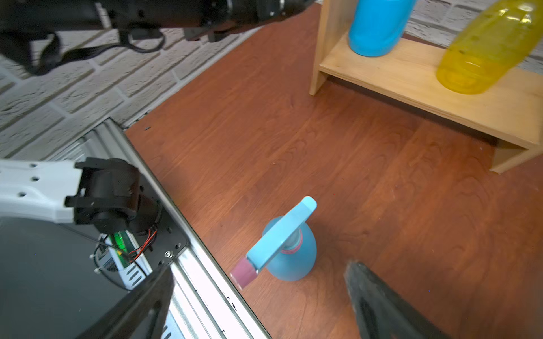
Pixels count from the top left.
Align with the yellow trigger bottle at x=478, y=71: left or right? Right, no doubt.
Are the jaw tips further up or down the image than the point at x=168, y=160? In the image, the jaw tips appear further down.
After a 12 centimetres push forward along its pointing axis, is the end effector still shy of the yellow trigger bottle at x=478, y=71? yes
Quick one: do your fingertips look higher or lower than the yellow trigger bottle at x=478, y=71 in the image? The fingertips are lower in the image.
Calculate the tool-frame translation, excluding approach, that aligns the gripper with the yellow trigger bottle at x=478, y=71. It's 33.0 centimetres right and 8.0 centimetres up.
